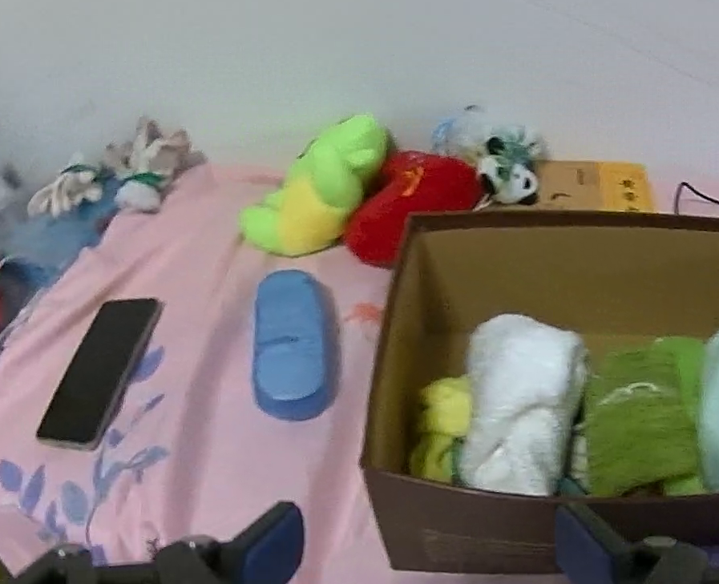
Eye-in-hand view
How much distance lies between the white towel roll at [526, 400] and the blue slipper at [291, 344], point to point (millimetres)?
221 mm
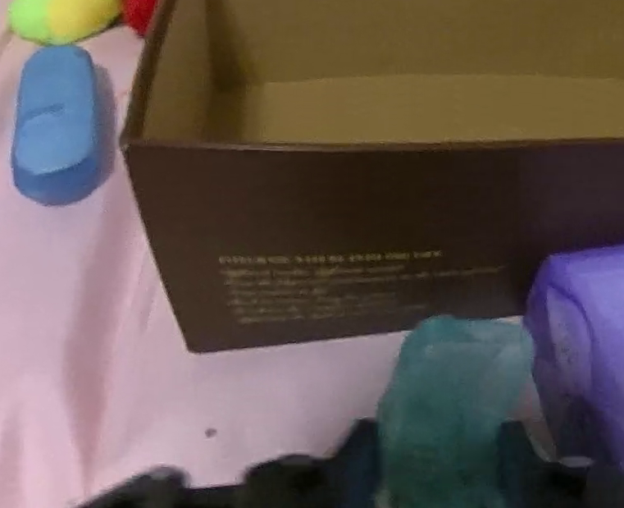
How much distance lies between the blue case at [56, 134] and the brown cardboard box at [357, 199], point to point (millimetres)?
237 mm
